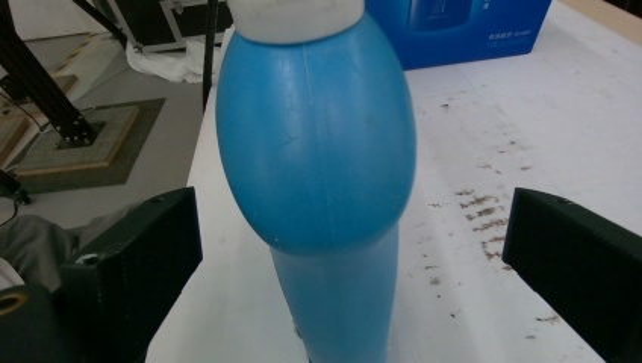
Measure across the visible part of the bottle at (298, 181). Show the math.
Actual span ≈ 4.8 cm
Edge pixels: (227, 181), (412, 181)
Span in pixels = 412 − 227 = 185 px
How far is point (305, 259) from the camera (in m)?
0.090
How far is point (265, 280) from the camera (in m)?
0.225
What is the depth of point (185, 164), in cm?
133.0
